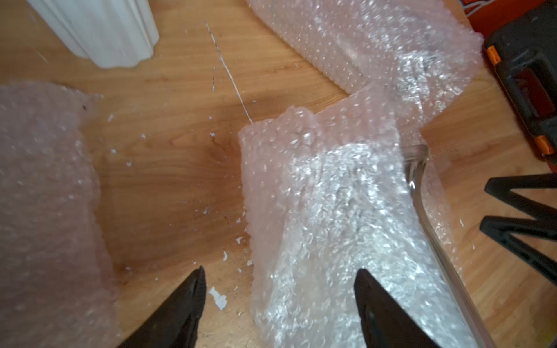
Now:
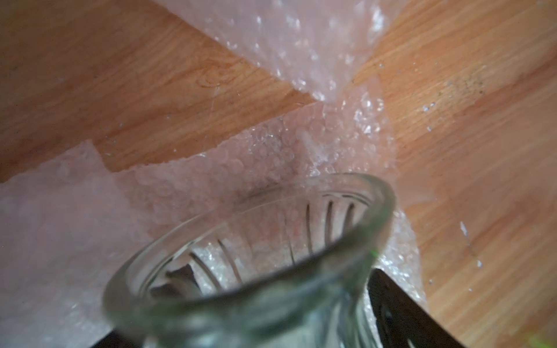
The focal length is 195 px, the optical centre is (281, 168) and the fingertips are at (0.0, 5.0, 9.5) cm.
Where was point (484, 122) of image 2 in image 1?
[462, 169]
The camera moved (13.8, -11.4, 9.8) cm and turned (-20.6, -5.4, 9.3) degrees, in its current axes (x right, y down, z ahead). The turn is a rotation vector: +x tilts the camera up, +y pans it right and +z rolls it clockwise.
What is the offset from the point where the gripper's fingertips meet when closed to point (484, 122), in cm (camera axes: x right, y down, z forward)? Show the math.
In image 1: (462, 169)
Lens distortion: small
Corrected for the turn = (462, 169) rotated by (20.6, 5.4, -9.3) degrees = (513, 53)
Disparity in y = 53 - 122 = -69 px
Pixels from centre = 53 - 168 = -115 px
Depth = (focal length × move down - pixels from centre × move ahead) / disparity = (195 × (-11.4) - (-115) × 9.8) / (-69) = (-2223 - (-1127)) / (-69) = -1096 / (-69) = 15.9 cm
Right of the camera ≈ 16.5 cm
Down from the camera ≈ -3.5 cm
Offset = (right, down, depth) - fingertips = (16.5, -3.5, 15.9) - (0.0, 5.0, 9.5) = (16.5, -8.5, 6.4) cm
Is that point where the fingertips would close? no
